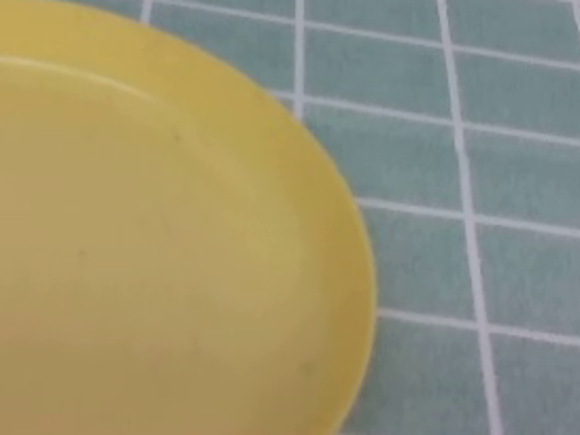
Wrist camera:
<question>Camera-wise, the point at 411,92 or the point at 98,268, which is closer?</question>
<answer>The point at 98,268, it seems.</answer>
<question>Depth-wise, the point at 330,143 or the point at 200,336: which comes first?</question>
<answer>The point at 200,336, it seems.</answer>
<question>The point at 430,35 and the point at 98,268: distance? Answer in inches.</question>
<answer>Close to 5.9 inches.</answer>
